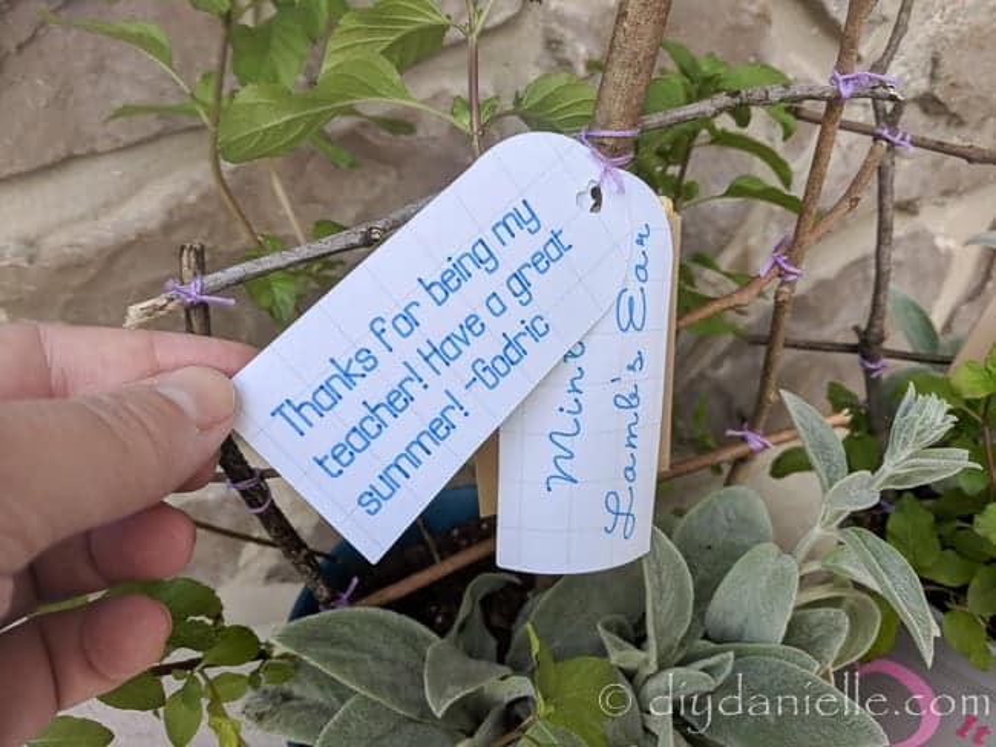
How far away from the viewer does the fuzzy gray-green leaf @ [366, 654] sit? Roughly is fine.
397 mm
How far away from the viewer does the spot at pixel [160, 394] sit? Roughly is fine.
313 mm
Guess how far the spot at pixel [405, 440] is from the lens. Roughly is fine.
324 mm
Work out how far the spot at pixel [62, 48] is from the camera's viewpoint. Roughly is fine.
450 mm
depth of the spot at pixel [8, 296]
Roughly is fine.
503 mm
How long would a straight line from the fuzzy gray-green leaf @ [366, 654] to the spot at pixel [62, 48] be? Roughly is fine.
240 mm
